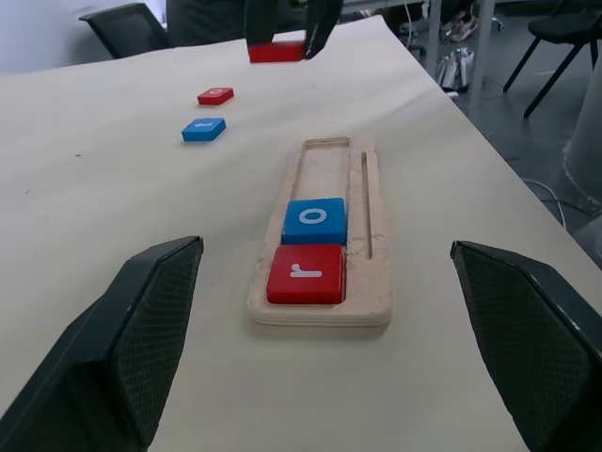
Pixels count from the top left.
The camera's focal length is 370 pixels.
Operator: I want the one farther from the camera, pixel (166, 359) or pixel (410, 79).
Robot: Pixel (410, 79) is further.
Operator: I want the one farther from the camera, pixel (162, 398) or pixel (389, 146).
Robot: Pixel (389, 146) is further.
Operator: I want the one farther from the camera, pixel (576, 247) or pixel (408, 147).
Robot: Pixel (408, 147) is further.
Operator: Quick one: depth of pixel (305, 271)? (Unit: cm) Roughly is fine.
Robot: It's 15 cm away.
